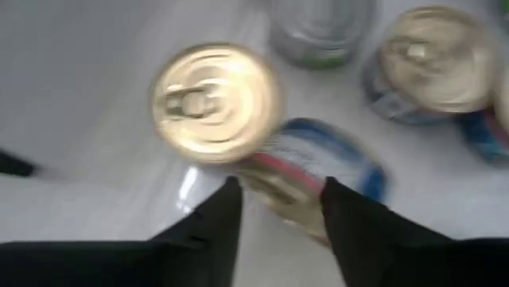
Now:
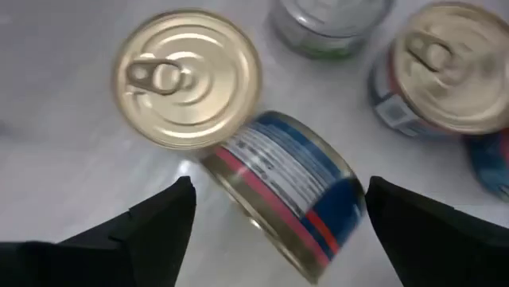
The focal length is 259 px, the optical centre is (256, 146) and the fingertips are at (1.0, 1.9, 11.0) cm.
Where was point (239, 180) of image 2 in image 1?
[286, 175]
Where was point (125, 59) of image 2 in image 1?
[158, 93]
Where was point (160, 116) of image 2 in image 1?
[195, 137]
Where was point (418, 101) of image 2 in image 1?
[413, 93]
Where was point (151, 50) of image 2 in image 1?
[179, 82]
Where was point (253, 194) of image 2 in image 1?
[301, 185]
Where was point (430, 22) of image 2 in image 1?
[411, 26]
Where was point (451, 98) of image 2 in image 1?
[437, 86]
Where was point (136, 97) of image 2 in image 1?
[172, 124]
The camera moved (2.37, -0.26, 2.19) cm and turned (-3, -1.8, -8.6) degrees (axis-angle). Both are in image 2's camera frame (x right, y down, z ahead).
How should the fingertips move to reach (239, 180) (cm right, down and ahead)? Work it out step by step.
Match in image 1: (286, 175)
Lens distortion: small
Without the rotation = (286, 175) rotated by (3, 1.8, 8.6) degrees = (290, 166)
Parallax in x = 290 - 239 = 51 px
Pixels from centre = 290 - 256 = 34 px
Depth = (focal length * move right - pixels from centre * move ahead) / parallax = (259 * 2.37 - 34 * 2.19) / 51 = (613.83 - 74.46) / 51 = 539.37 / 51 = 10.6 cm
Right of the camera = (x - centre x) * depth / focal length = (239 - 256) * 10.6 / 259 = -0.7 cm
Down from the camera = (y - centre y) * depth / focal length = (180 - 146) * 10.6 / 259 = 1.4 cm
Offset = (right, down, depth) - fingertips = (-0.7, 1.4, 10.6) - (1.0, 1.9, 11.0) = (-1.7, -0.5, -0.4) cm
If I closed now, would that point be between the fingertips? yes
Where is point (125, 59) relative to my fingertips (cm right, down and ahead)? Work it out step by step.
Match in image 1: (158, 93)
Lens distortion: small
Without the rotation = (158, 93) rotated by (3, 1.8, 8.6) degrees = (176, 66)
Parallax in x = 176 - 125 = 51 px
Pixels from centre = 176 - 256 = -80 px
Depth = (focal length * move right - pixels from centre * move ahead) / parallax = (259 * 2.37 - (-80) * 2.19) / 51 = (613.83 - (-175.2)) / 51 = 789.03 / 51 = 15.5 cm
Right of the camera: about -8.0 cm
Down from the camera: about -5.2 cm
Offset = (right, down, depth) - fingertips = (-8.0, -5.2, 15.5) - (1.0, 1.9, 11.0) = (-9.0, -7.1, 4.5) cm
If I closed now, would that point be between the fingertips? no
